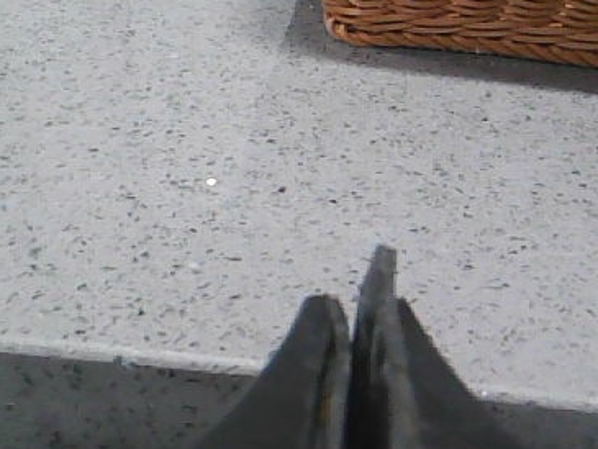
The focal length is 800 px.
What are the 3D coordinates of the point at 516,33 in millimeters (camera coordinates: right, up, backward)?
(85, 74, -304)

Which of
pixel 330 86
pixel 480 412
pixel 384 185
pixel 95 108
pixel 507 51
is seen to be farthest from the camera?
pixel 507 51

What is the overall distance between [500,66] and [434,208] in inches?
4.30

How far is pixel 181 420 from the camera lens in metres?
0.191

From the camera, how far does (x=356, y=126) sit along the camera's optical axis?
27.1cm

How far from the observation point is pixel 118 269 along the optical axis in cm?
20.7

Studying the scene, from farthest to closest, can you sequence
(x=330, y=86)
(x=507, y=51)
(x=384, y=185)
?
(x=507, y=51), (x=330, y=86), (x=384, y=185)

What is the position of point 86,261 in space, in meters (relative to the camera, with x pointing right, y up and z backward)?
(-0.053, -0.009, -0.209)

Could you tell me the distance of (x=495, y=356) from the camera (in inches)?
7.42

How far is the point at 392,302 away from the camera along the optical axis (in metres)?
0.105

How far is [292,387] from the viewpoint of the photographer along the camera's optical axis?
0.085 m

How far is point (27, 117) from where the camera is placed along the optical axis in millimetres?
263

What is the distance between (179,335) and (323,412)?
0.112m

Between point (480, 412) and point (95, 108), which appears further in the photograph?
point (95, 108)

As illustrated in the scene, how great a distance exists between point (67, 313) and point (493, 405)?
0.100 meters

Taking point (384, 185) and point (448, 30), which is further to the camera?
point (448, 30)

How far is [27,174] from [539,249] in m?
0.147

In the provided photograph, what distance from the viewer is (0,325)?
0.190 metres

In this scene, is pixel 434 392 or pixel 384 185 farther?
pixel 384 185

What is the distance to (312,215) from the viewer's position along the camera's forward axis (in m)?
0.229

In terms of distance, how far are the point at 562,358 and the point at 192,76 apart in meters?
0.168

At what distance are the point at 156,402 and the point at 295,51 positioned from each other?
169 mm

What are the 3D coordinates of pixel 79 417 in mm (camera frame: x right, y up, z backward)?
(-50, -44, -193)
